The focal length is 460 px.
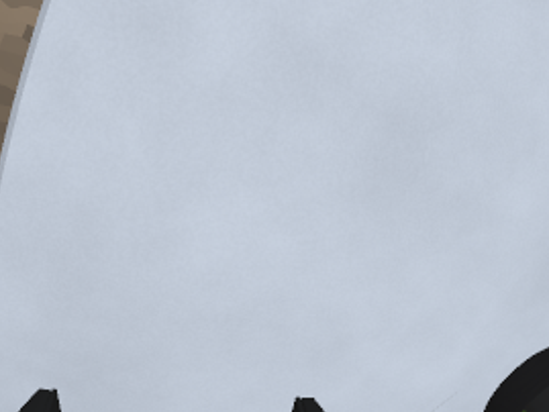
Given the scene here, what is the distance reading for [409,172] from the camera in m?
0.104

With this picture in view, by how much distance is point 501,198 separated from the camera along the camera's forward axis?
11.3cm

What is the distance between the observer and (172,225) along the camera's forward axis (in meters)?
0.097

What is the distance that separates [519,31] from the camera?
0.312 ft

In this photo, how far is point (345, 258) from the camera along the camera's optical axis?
11.0cm

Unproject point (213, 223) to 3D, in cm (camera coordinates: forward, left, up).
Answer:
(9.9, 1.3, -0.4)

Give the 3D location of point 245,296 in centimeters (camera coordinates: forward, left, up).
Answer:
(10.8, 0.7, -2.2)

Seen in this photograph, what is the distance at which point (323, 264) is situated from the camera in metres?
0.109

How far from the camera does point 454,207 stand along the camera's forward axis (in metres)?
0.110

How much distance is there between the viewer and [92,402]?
11.5 centimetres

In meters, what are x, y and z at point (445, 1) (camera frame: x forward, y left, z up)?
(0.089, -0.039, 0.044)

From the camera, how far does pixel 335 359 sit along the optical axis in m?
0.123
